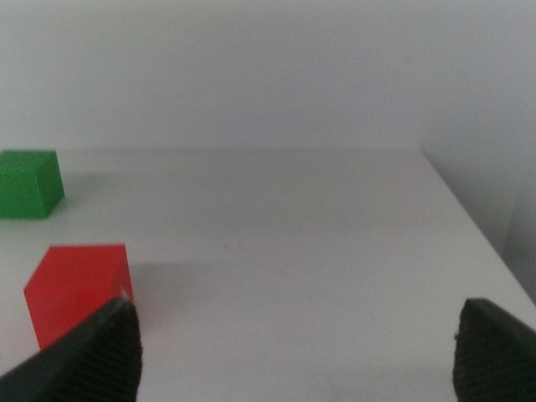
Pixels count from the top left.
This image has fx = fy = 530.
With respect to the fingers, the green cube seen at (20, 176) is located on the left.
Measured from the camera, the red cube seen at (82, 274) is 0.336 meters away.
Depth-wise, along the approach, the green cube seen at (20, 176) lies in front of the fingers by 0.353 meters.
Centering the tool tip on the red cube seen at (82, 274) calls for a sideways translation of 0.128 meters left.
